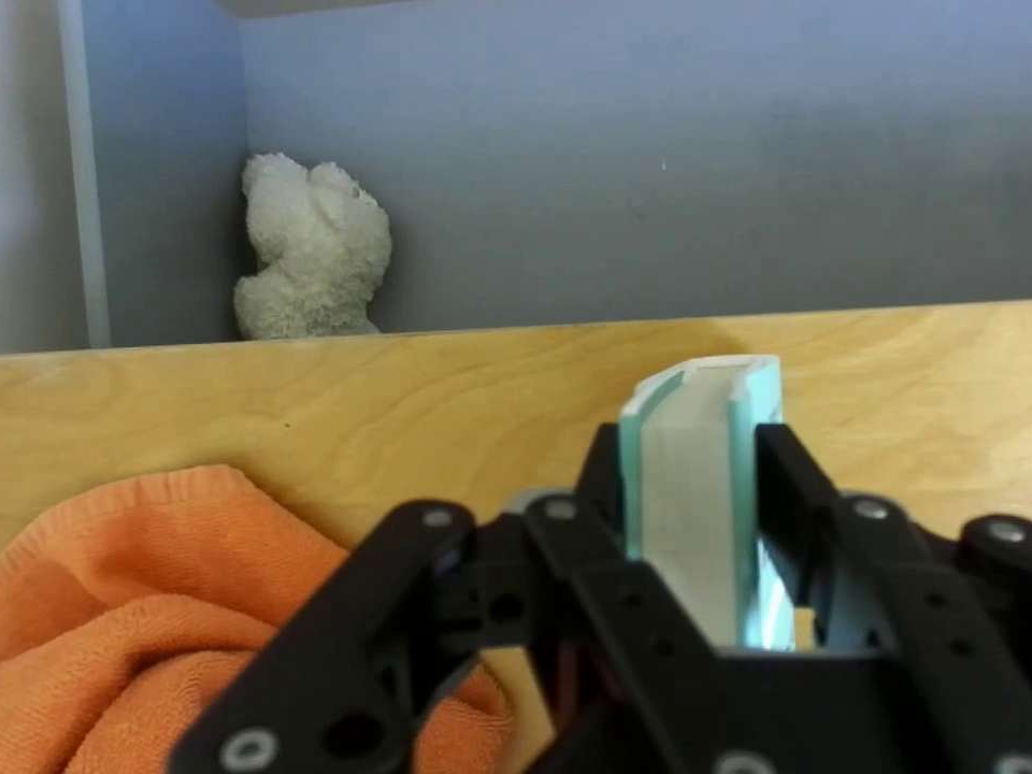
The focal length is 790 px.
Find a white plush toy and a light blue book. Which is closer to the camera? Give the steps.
White plush toy: pixel (315, 218), depth ≈ 47.1 cm
Light blue book: pixel (712, 552), depth ≈ 16.6 cm
Compare the depths: 16.6 < 47.1
Closer: light blue book
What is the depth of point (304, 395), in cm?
31.4
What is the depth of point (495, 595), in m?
0.117
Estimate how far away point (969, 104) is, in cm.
47.7
